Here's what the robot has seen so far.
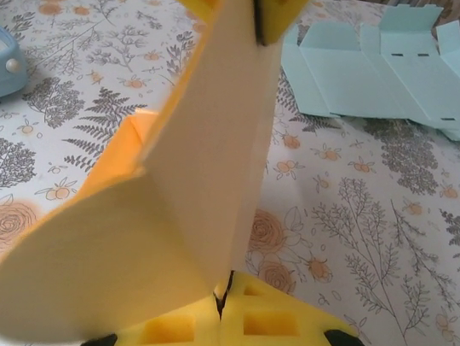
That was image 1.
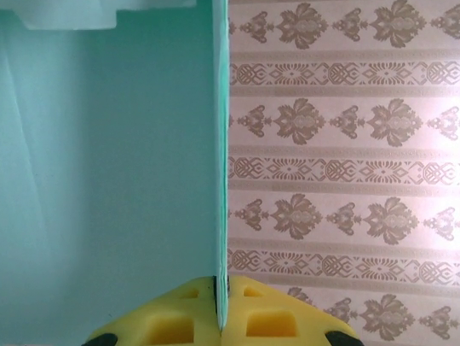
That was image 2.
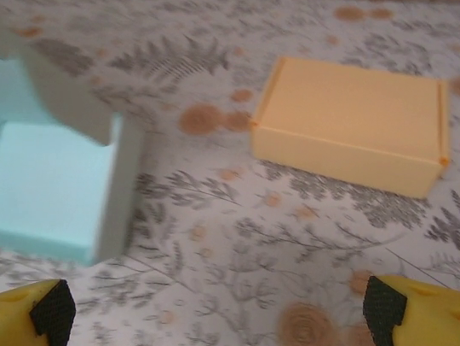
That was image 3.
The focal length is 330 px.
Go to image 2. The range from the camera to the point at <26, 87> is 15.1 centimetres.
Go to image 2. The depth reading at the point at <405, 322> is 49.5 centimetres.
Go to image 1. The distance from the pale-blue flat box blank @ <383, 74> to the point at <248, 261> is 37.2 centimetres.
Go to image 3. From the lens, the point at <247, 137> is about 33.1 centimetres away.
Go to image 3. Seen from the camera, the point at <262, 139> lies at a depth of 29.1 centimetres.
